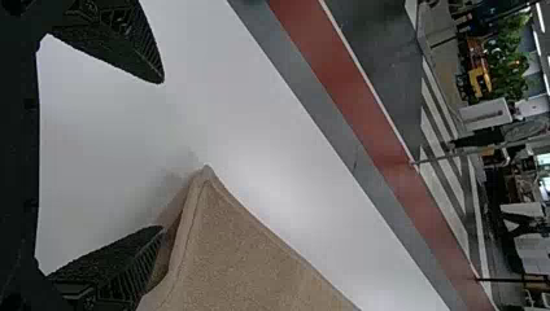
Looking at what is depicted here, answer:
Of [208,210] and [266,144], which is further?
[266,144]

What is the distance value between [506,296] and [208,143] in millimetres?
8494

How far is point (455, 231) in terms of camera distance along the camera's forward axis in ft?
14.648

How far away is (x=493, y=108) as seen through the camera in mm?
6319

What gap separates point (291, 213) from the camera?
414mm

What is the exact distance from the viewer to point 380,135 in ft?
9.812

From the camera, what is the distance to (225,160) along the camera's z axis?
35.2 centimetres

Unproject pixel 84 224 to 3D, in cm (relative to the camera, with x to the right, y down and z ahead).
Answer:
(-15.9, 5.9, 23.2)

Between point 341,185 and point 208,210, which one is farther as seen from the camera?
point 341,185

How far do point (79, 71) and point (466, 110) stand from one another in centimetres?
804.1

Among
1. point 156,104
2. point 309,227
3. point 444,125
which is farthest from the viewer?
point 444,125

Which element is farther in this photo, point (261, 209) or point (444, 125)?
point (444, 125)

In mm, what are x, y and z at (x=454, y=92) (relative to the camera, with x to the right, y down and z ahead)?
(4697, -1619, 7293)

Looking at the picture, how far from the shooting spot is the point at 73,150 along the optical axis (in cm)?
23.9

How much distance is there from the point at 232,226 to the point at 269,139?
0.144 metres

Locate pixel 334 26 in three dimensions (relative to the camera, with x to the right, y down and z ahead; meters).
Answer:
(0.583, -1.269, 2.772)

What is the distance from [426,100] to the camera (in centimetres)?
504.4

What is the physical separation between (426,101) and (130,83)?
5.613 metres

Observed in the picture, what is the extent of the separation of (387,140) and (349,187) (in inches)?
109.83

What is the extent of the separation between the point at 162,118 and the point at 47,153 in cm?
10.8

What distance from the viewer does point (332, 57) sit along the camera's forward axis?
8.451 feet

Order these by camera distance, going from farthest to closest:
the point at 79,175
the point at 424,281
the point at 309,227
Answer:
the point at 424,281, the point at 309,227, the point at 79,175

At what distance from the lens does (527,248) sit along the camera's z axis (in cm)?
728.1
